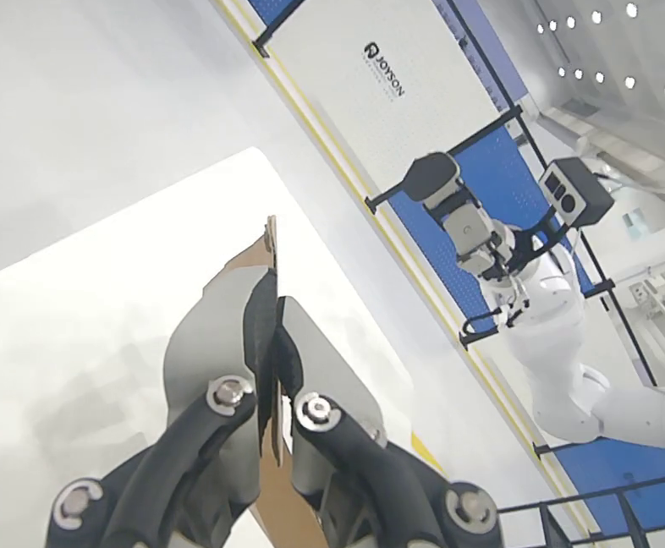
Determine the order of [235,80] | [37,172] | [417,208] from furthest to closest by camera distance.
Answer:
[417,208], [235,80], [37,172]

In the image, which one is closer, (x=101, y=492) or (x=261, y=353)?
(x=101, y=492)

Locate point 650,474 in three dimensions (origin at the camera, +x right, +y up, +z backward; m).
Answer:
(2.683, -1.677, -3.488)

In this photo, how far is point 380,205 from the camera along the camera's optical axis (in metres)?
3.424

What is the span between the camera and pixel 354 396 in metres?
0.095

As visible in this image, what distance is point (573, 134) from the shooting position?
5910 millimetres

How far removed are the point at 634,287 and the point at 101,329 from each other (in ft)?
19.591

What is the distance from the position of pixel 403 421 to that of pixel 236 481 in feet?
2.450

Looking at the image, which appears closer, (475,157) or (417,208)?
(475,157)

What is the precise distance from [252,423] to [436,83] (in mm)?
3154

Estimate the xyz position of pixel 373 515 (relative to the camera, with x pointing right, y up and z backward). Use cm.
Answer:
(0.7, -4.1, -6.6)

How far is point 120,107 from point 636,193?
5.844m

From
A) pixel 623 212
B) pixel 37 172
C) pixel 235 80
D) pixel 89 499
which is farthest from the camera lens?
pixel 623 212

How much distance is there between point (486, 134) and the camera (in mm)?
2900

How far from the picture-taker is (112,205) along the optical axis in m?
1.195

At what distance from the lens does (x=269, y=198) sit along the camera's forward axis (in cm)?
69.9

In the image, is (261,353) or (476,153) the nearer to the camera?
(261,353)

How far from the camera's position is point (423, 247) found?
357.8 centimetres

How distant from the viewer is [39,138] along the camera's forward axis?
42.28 inches

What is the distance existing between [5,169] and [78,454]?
3.400 ft

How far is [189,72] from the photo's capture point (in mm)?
2002

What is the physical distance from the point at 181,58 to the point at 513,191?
2302mm

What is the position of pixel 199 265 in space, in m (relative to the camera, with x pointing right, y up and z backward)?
(-0.158, 0.011, -0.470)
